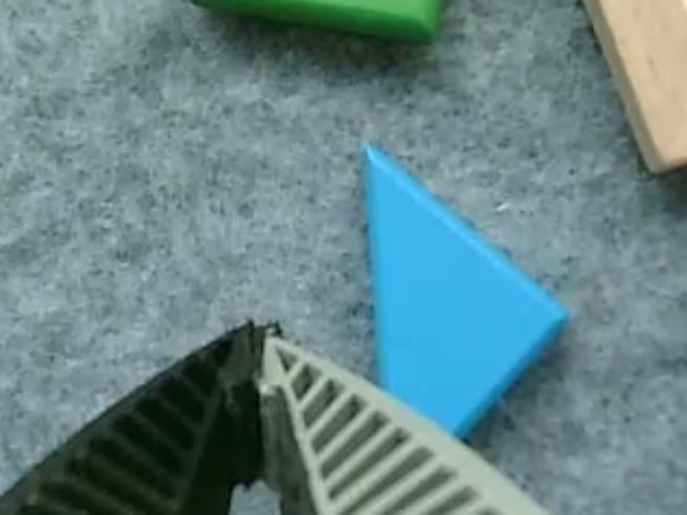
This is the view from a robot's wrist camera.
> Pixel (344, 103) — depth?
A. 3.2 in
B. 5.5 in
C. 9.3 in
B
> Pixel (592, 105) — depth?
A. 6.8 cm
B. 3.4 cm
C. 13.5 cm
C
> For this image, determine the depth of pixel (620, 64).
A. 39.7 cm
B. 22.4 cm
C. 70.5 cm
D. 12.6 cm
D
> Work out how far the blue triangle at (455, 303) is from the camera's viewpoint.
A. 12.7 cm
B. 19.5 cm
A
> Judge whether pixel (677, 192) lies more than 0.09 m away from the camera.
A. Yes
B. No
A
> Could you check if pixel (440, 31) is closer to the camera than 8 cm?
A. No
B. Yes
A
